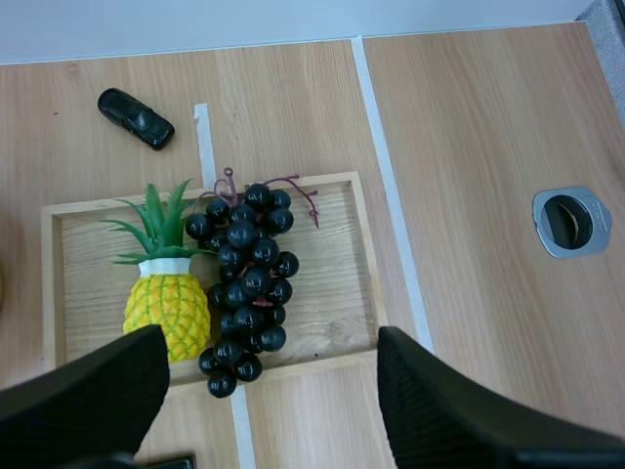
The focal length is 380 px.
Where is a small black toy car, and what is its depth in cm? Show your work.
Pixel: (137, 119)
Edges: (101, 95), (170, 141)
Size in the image = √((170 − 101)² + (141 − 95)²) = 83 px
Physical size ≈ 7.0 cm
Distance = focal length × physical size / size in the image = 380 × 7.0 / 83 = 32.0 cm
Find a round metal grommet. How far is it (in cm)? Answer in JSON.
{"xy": [573, 221], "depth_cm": 37.4}
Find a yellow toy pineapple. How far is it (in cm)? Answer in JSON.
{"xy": [167, 297], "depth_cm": 25.7}
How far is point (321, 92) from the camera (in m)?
0.38
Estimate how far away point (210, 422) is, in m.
0.30
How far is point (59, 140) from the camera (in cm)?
33.7
